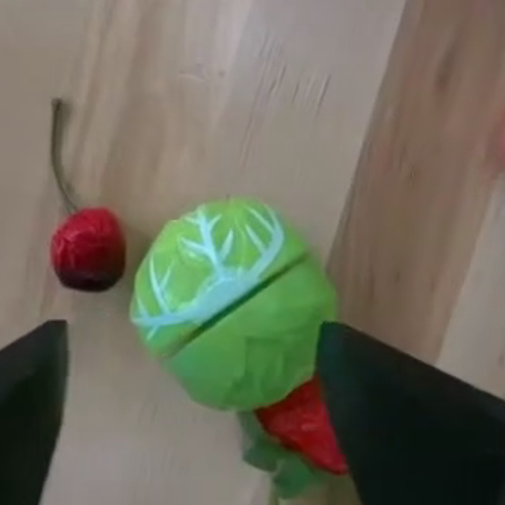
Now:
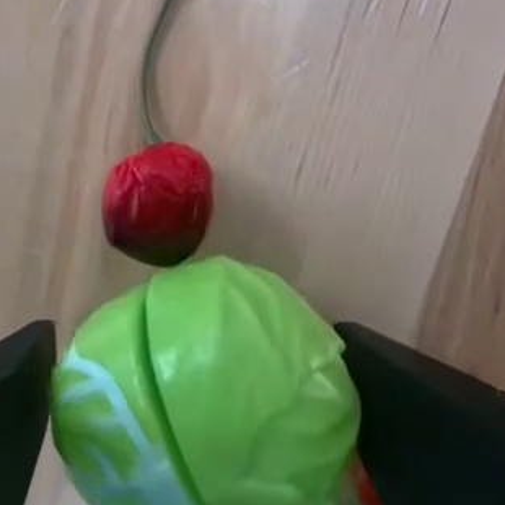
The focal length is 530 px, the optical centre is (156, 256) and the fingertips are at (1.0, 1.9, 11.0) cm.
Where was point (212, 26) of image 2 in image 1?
[166, 100]
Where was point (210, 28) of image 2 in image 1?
[165, 102]
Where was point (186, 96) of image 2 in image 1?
[145, 150]
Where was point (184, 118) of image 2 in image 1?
[145, 165]
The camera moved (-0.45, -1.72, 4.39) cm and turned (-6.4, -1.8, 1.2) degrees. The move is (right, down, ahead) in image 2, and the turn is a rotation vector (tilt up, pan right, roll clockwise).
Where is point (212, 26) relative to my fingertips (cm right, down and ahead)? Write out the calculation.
Same point in image 1: (166, 100)
Lens distortion: small
Without the rotation = (166, 100) rotated by (6.4, 1.8, -1.2) degrees = (179, 33)
Shift in x = 179 - 212 = -33 px
Pixels from centre = 179 - 156 = 23 px
Depth = (focal length × move right - pixels from centre × move ahead) / shift = (530 × (-0.45) - 23 × 4.39) / (-33) = (-238.5 - 100.97) / (-33) = -339.47 / (-33) = 10.3 cm
Right of the camera = (x - centre x) × depth / focal length = (212 - 156) × 10.3 / 530 = 1.1 cm
Down from the camera = (y - centre y) × depth / focal length = (26 - 256) × 10.3 / 530 = -4.5 cm
Offset = (right, down, depth) - fingertips = (1.1, -4.5, 10.3) - (1.0, 1.9, 11.0) = (0.1, -6.4, -0.7) cm
Between the fingers? no
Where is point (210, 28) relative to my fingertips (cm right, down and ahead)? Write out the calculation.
Same point in image 1: (165, 102)
Lens distortion: small
Without the rotation = (165, 102) rotated by (6.4, 1.8, -1.2) degrees = (178, 35)
Shift in x = 178 - 210 = -32 px
Pixels from centre = 178 - 156 = 22 px
Depth = (focal length × move right - pixels from centre × move ahead) / shift = (530 × (-0.45) - 22 × 4.39) / (-32) = (-238.5 - 96.58) / (-32) = -335.08 / (-32) = 10.5 cm
Right of the camera = (x - centre x) × depth / focal length = (210 - 156) × 10.5 / 530 = 1.1 cm
Down from the camera = (y - centre y) × depth / focal length = (28 - 256) × 10.5 / 530 = -4.5 cm
Offset = (right, down, depth) - fingertips = (1.1, -4.5, 10.5) - (1.0, 1.9, 11.0) = (0.1, -6.4, -0.5) cm
Between the fingers? no
